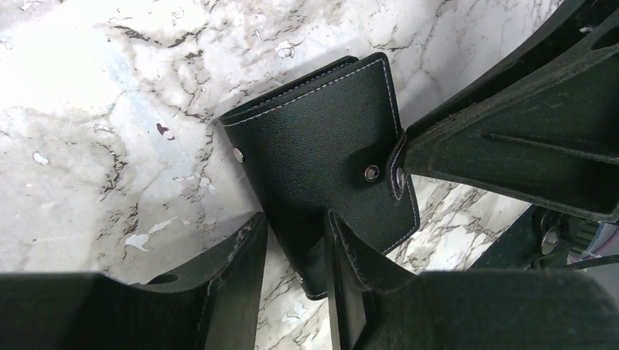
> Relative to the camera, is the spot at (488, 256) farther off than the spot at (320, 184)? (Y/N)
Y
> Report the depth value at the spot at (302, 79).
The scene depth at the spot at (302, 79) is 13.8 cm.
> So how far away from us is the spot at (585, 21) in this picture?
The spot at (585, 21) has a depth from the camera of 12.4 cm.
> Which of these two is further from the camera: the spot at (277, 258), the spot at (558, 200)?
In this photo, of the spot at (277, 258) and the spot at (558, 200), the more distant one is the spot at (277, 258).
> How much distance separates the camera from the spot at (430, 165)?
The distance from the camera to the spot at (430, 165) is 14.2 cm.
